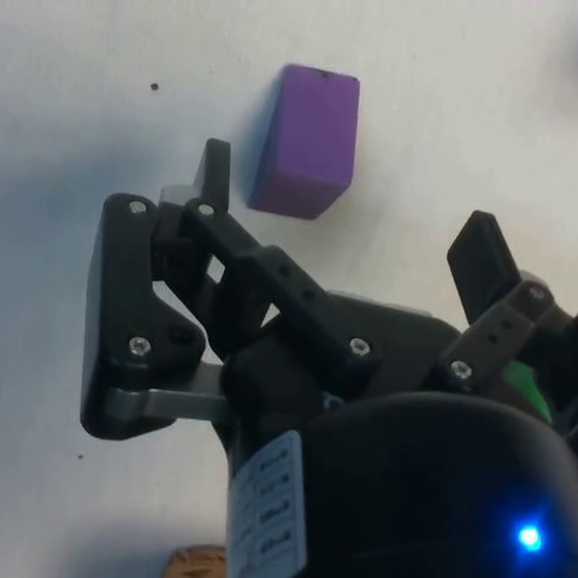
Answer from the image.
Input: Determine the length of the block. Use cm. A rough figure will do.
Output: About 6 cm, I think.
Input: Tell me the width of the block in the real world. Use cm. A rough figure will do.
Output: Best guess: 3 cm.
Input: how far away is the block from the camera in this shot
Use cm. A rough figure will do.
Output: It's 26 cm away.
